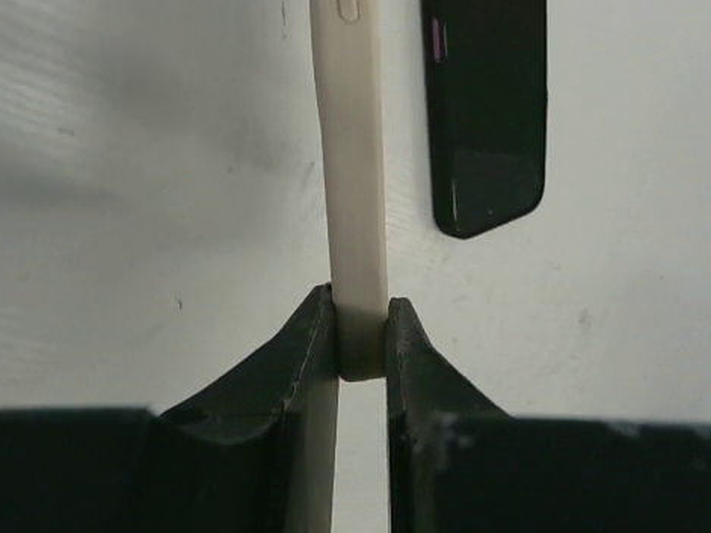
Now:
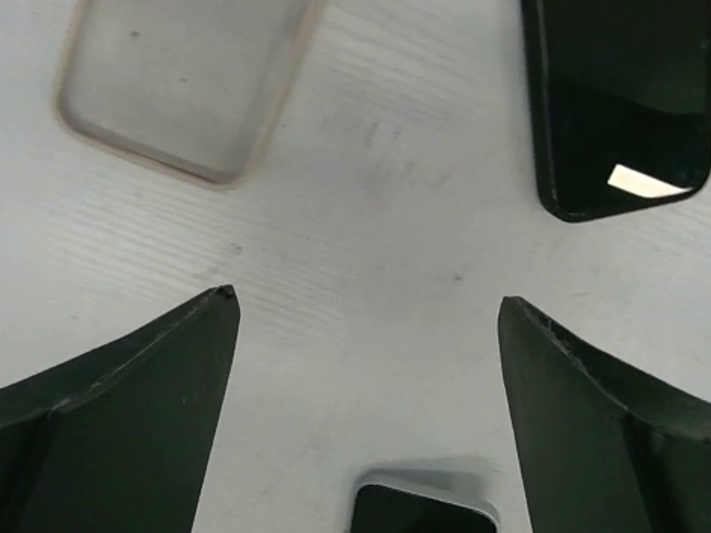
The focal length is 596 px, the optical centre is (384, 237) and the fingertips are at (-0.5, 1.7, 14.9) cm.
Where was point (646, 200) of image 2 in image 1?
[502, 218]
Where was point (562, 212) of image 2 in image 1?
[451, 232]
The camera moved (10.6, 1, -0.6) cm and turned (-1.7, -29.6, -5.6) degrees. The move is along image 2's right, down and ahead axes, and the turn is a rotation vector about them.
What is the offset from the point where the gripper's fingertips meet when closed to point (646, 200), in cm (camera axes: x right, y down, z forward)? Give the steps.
Same point in image 1: (502, 218)
Lens distortion: small
Without the rotation = (502, 218) rotated by (1.7, 29.6, 5.6) degrees = (901, 225)
Shift in x = 901 - 646 = 255 px
Pixels from centre = 901 - 384 = 517 px
Depth = (focal length · move right - pixels from centre · move ahead) / shift = (596 · 10.6 - 517 · (-0.6)) / 255 = (6317.6 - (-310.2)) / 255 = 6627.8 / 255 = 26.0 cm
Right of the camera = (x - centre x) · depth / focal length = (646 - 384) · 26.0 / 596 = 11.4 cm
Down from the camera = (y - centre y) · depth / focal length = (200 - 237) · 26.0 / 596 = -1.6 cm
Offset = (right, down, depth) - fingertips = (11.4, -1.6, 26.0) - (-0.5, 1.7, 14.9) = (11.9, -3.3, 11.1) cm
If I closed now, would that point be between the fingertips? no
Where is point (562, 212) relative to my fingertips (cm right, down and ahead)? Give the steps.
Same point in image 1: (451, 232)
Lens distortion: small
Without the rotation = (451, 232) rotated by (1.7, 29.6, 5.6) degrees = (818, 237)
Shift in x = 818 - 562 = 256 px
Pixels from centre = 818 - 384 = 434 px
Depth = (focal length · move right - pixels from centre · move ahead) / shift = (596 · 10.6 - 434 · (-0.6)) / 256 = (6317.6 - (-260.4)) / 256 = 6578 / 256 = 25.7 cm
Right of the camera = (x - centre x) · depth / focal length = (562 - 384) · 25.7 / 596 = 7.7 cm
Down from the camera = (y - centre y) · depth / focal length = (212 - 237) · 25.7 / 596 = -1.1 cm
Offset = (right, down, depth) - fingertips = (7.7, -1.1, 25.7) - (-0.5, 1.7, 14.9) = (8.2, -2.8, 10.8) cm
If I closed now, would that point be between the fingertips? no
